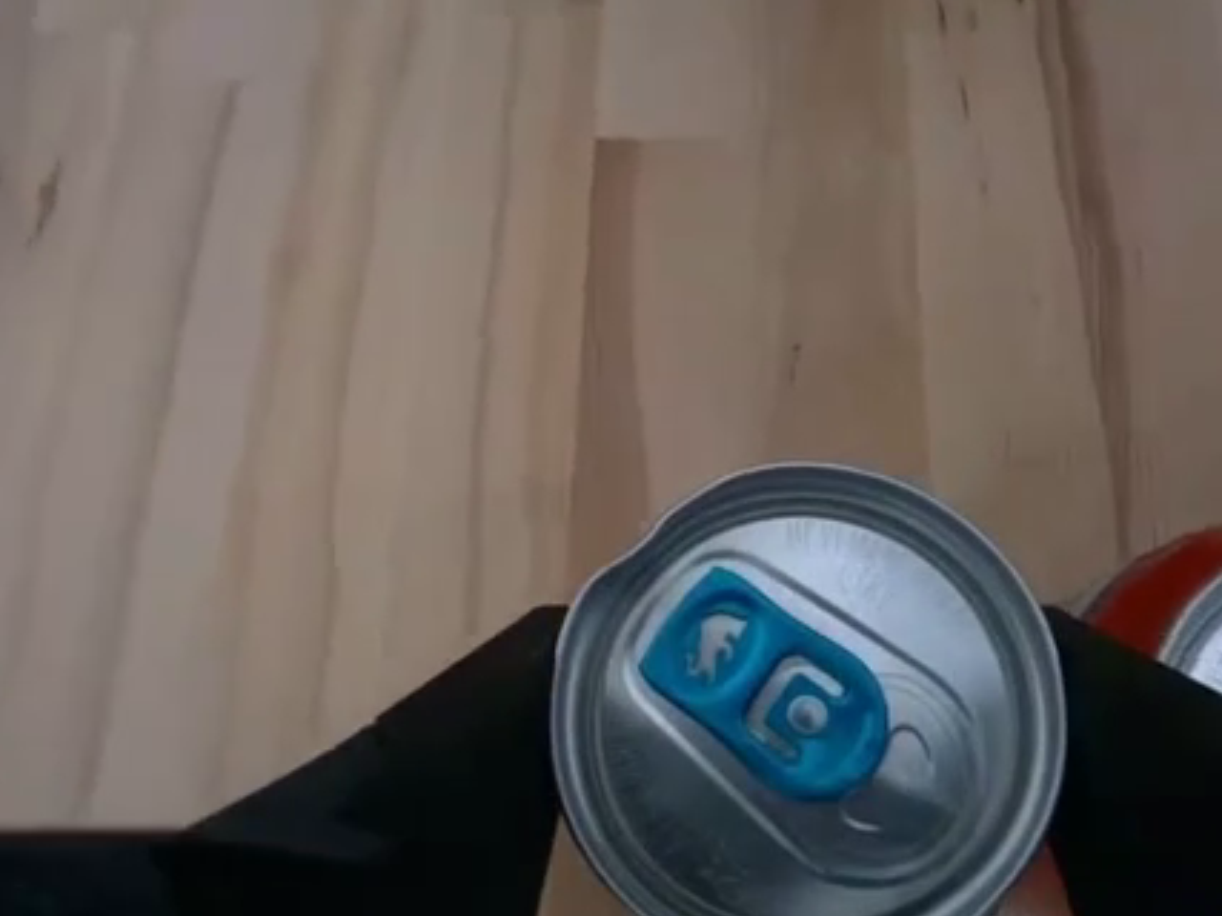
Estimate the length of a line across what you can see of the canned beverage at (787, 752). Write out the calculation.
Physical span ≈ 4.8 cm
Edge pixels: (624, 898), (1002, 561)
Span in pixels = √((1002 − 624)² + (898 − 561)²) = 506 px
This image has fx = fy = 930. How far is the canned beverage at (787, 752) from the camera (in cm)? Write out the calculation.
Distance = focal length × physical span ÷ span in pixels = 930 × 4.8 ÷ 506 = 8.8 cm
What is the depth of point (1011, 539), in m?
0.23
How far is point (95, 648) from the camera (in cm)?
22.5
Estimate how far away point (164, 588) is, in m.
0.23
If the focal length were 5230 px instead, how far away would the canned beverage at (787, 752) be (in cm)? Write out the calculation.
Distance = focal length × physical span ÷ span in pixels = 5230 × 4.8 ÷ 506 = 49.6 cm
